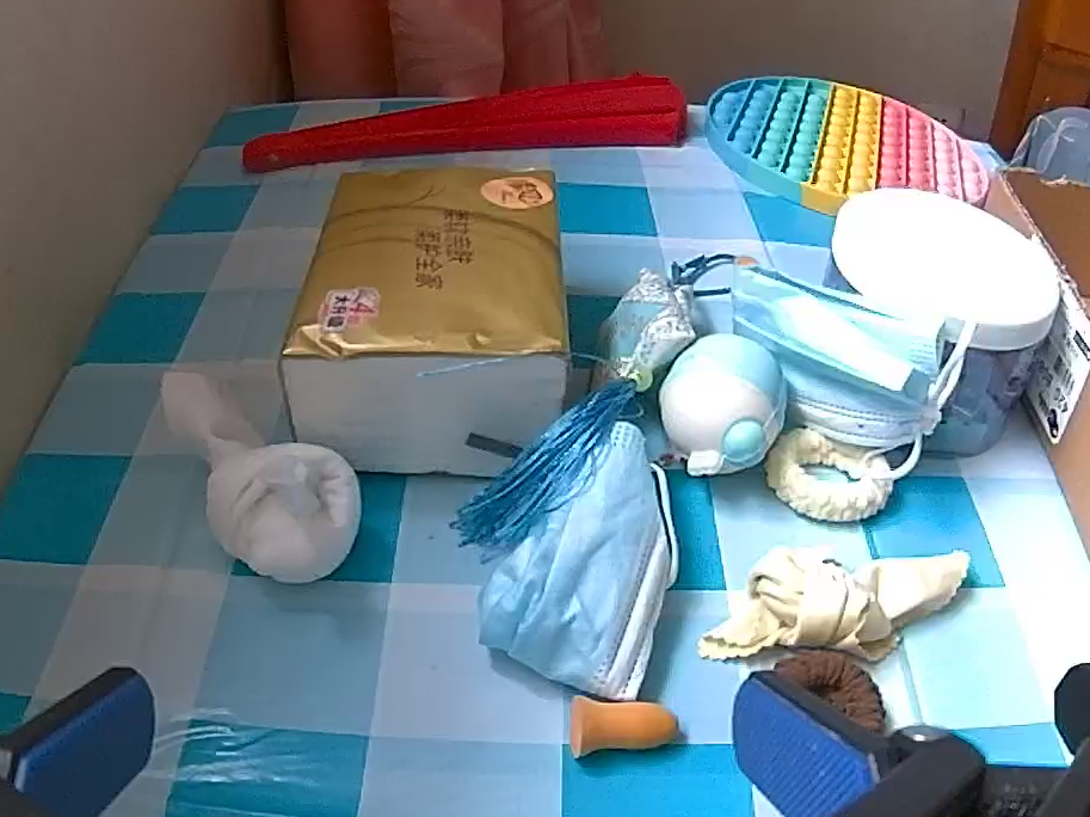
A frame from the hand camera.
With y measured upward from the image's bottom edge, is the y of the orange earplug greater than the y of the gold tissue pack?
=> no
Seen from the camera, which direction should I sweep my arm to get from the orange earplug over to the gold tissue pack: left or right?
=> left
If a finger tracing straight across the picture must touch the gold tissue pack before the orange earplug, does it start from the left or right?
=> left
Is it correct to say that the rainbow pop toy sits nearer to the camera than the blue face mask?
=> no
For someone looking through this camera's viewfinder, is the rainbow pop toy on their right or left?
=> right
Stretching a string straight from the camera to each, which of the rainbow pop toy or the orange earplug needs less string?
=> the orange earplug
